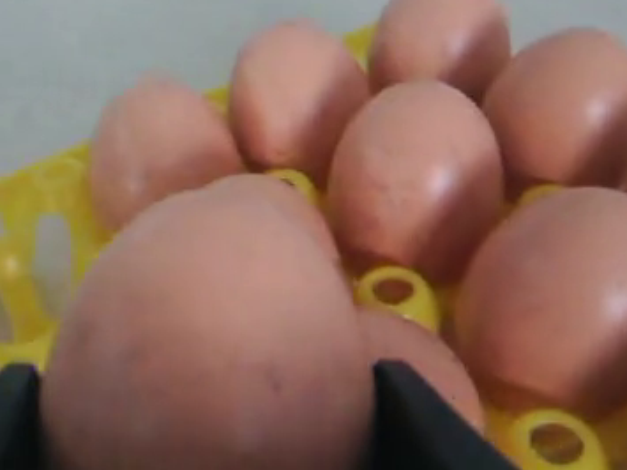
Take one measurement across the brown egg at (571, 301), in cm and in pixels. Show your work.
Physical size ~ 4.3 cm
Opposite edges: (558, 407), (585, 188)
Size in pixels = sqrt((585 - 558)**2 + (407 - 188)**2) = 221 px
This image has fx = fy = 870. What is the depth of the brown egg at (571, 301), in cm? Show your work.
Distance = focal length * physical size / size in pixels = 870 * 4.3 / 221 = 16.9 cm
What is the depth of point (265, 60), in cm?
23.7
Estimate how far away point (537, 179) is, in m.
0.215
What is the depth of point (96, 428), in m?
0.096
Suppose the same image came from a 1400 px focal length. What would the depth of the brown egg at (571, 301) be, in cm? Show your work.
Distance = focal length * physical size / size in pixels = 1400 * 4.3 / 221 = 27.2 cm
